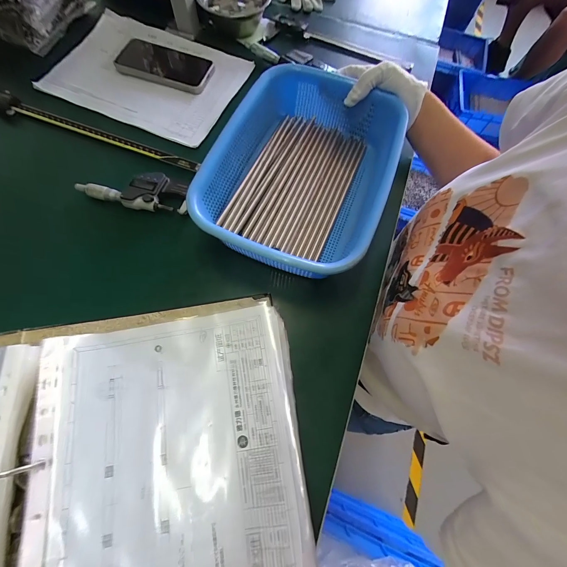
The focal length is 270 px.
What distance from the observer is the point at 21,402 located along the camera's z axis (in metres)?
0.267

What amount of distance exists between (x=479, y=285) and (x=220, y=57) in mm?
547

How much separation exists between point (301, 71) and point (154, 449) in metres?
0.493

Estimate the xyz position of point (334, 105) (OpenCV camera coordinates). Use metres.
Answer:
(0.076, -0.262, 0.403)

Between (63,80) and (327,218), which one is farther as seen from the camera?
(63,80)

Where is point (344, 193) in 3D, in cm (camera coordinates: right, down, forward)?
(8.6, -12.7, 38.6)

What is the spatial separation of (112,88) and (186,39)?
16.5 centimetres

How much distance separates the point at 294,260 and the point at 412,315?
4.81 inches

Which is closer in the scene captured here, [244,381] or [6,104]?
[244,381]

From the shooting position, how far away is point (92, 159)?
0.405m

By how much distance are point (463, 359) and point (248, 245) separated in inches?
8.11

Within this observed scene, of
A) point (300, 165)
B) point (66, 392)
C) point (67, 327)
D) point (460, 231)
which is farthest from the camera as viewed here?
point (300, 165)

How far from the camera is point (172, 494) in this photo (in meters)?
0.249

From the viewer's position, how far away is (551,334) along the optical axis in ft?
0.500

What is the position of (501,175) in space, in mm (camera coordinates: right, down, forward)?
(174, -86, 218)

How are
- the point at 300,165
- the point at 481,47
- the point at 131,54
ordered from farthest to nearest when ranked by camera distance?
the point at 481,47
the point at 131,54
the point at 300,165

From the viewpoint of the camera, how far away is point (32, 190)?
0.435m

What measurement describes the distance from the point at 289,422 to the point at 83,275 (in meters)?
0.350

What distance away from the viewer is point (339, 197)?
38.4cm

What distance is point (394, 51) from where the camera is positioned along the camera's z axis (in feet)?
1.599

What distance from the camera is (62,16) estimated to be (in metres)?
0.457

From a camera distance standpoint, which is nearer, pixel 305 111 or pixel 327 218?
pixel 327 218

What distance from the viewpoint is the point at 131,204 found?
0.362 meters
